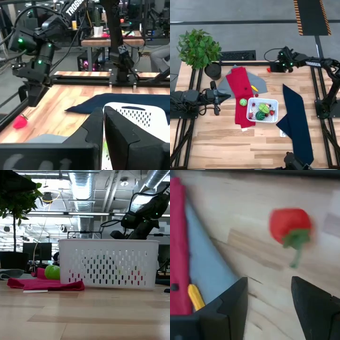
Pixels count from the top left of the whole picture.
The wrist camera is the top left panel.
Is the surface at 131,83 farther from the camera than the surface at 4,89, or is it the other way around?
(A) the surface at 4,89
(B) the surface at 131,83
(A) the surface at 4,89

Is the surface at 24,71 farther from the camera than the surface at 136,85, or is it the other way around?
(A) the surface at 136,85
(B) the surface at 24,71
(A) the surface at 136,85

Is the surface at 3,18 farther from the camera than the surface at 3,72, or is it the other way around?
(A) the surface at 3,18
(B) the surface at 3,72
(A) the surface at 3,18

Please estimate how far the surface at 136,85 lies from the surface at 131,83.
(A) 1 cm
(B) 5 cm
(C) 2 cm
(C) 2 cm

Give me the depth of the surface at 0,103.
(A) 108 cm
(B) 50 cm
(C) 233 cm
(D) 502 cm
(C) 233 cm

